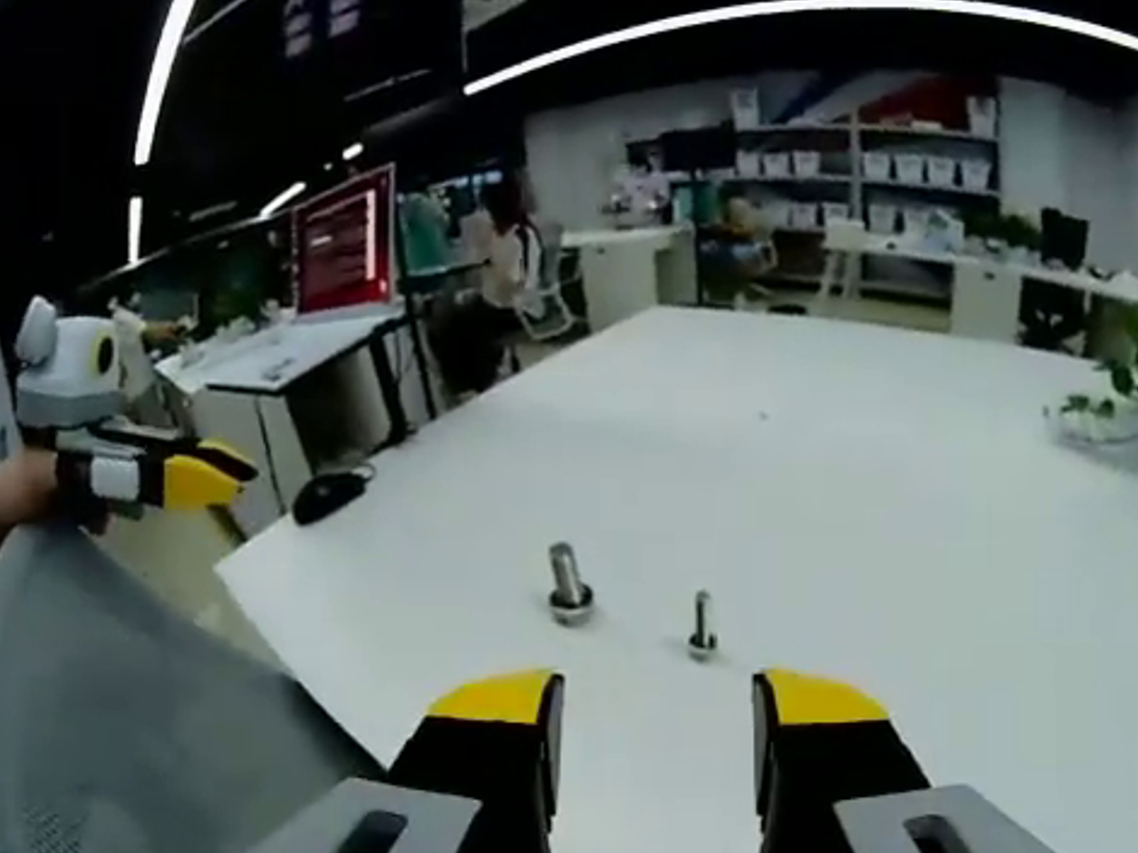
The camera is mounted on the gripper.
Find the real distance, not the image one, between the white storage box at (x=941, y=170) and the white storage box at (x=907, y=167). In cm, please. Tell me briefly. Close to 36.9 centimeters.
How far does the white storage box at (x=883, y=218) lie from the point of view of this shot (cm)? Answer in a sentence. I'd say 449.4 centimeters.
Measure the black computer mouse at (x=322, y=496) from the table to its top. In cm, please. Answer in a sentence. It's 2.8 centimeters tall.
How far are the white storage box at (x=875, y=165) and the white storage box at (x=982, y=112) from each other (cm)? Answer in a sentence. My estimate is 141.1 centimeters.
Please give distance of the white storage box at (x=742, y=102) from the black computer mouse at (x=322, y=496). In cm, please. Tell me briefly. Estimated: 608.6 centimeters.
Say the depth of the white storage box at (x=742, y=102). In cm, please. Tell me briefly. Close to 478.0 centimeters.
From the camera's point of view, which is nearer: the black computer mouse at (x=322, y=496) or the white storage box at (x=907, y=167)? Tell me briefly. The black computer mouse, by the look of it.
